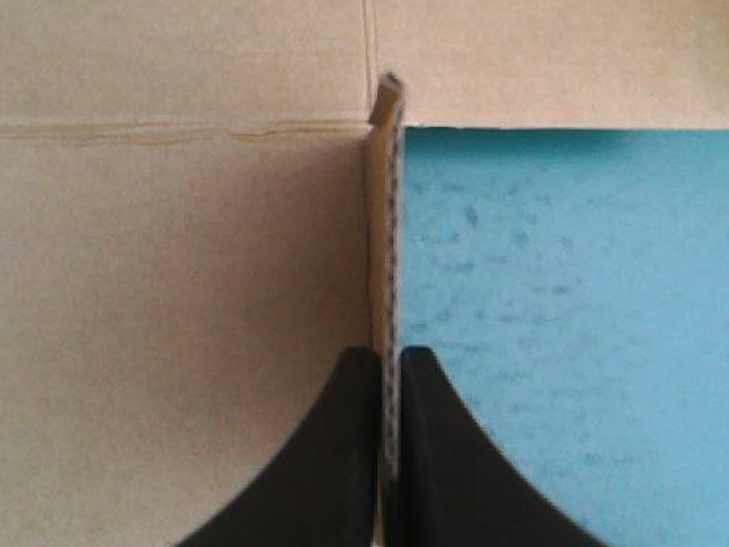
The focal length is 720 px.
the point at x=207, y=508 depth estimate - 18.7 centimetres
the point at x=213, y=512 observed depth - 18.7 centimetres
closer one (the point at x=296, y=498, the point at x=169, y=48) - The point at x=296, y=498
camera depth of the point at x=621, y=517 - 21.6 centimetres
distance from camera to the point at x=204, y=470 - 18.6 centimetres
